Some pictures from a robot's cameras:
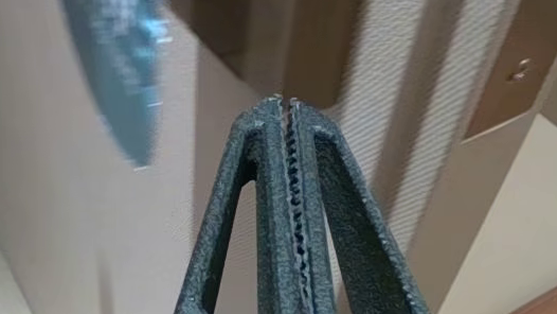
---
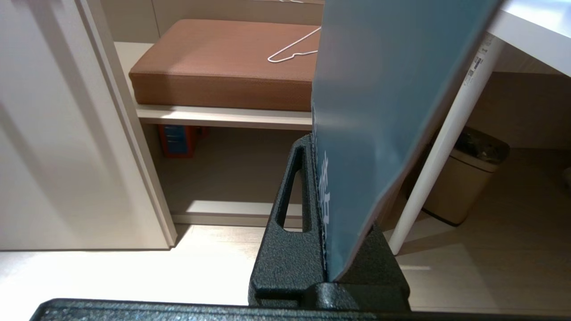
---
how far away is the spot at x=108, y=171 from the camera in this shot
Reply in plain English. About 69.0 centimetres from the camera.
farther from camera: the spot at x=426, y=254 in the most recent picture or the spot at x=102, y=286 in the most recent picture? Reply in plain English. The spot at x=426, y=254 in the most recent picture, I'd say.
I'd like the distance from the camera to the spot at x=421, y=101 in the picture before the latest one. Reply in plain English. Depth: 19.0 centimetres.
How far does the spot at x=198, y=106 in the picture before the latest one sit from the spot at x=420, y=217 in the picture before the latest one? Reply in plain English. Roughly 11.0 centimetres in a straight line.
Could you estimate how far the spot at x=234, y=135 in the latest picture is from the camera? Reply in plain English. I'd estimate 126.0 centimetres.
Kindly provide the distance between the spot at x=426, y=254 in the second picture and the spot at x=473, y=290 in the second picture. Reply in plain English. Just about 15.5 centimetres.
